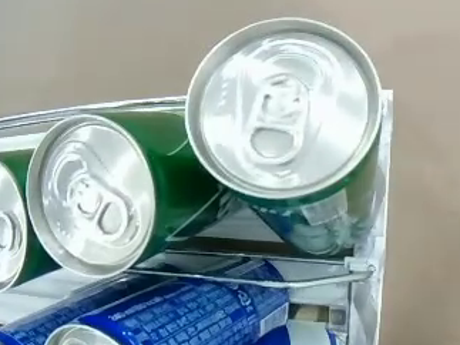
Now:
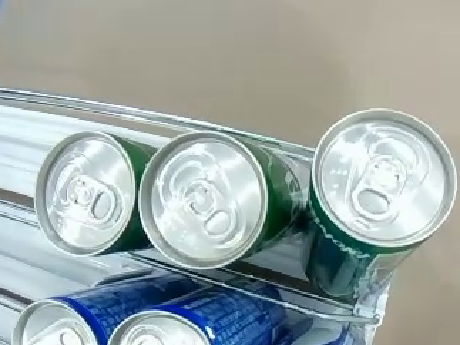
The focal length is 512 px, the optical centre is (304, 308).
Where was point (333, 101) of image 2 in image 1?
hidden
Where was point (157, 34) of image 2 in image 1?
[72, 24]
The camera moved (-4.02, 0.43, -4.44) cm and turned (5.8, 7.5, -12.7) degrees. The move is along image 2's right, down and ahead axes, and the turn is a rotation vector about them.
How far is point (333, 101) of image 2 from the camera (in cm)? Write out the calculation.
Match in image 1: hidden, so can't triangulate
Estimated depth ≈ 30.7 cm
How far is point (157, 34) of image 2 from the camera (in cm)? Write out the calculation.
Match in image 1: (72, 24)
Lens distortion: too large to triangulate
Estimated depth ≈ 31.5 cm
